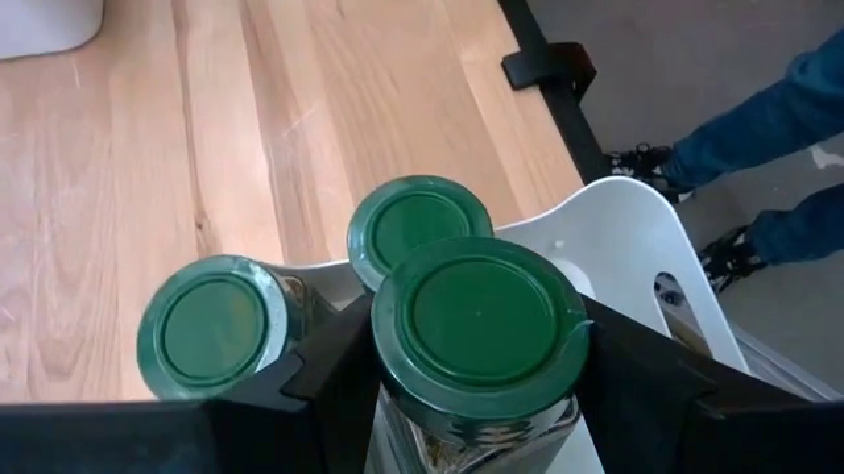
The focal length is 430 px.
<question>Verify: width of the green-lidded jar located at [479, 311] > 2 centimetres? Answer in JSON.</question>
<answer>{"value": true}</answer>
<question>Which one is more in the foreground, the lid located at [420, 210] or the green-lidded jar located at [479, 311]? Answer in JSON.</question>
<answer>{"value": "green-lidded jar"}</answer>
